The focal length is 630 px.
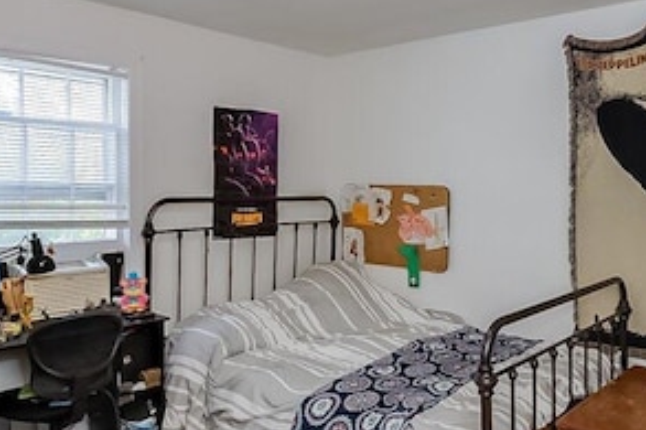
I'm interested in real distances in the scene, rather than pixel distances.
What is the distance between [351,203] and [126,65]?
1.81 m

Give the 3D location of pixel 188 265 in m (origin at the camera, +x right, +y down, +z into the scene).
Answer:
(-0.81, 0.31, 3.88)

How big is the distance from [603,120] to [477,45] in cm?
95

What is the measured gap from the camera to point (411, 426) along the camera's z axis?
7.83 feet

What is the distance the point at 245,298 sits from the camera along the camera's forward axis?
4.16 metres

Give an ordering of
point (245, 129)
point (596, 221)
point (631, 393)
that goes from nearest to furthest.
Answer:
1. point (631, 393)
2. point (596, 221)
3. point (245, 129)

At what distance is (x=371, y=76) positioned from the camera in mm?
4440

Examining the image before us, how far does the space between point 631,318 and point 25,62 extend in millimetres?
3366

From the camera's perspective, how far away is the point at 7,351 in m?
2.99

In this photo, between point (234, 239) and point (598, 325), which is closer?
point (598, 325)

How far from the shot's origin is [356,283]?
4138mm

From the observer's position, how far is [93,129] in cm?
346

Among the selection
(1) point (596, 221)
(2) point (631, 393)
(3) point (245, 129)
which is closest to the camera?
(2) point (631, 393)

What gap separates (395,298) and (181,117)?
1769 mm

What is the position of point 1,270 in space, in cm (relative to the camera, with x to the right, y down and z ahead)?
(-148, 26, 299)

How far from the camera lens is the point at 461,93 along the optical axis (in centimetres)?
391

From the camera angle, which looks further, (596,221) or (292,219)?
(292,219)

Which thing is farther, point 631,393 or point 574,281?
point 574,281

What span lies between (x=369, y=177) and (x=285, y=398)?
1991 millimetres

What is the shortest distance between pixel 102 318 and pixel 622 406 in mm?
2286

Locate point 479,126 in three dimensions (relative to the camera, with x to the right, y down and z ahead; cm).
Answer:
(98, -55, 382)

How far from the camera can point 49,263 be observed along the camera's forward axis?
3.03 meters

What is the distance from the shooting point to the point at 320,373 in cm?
306
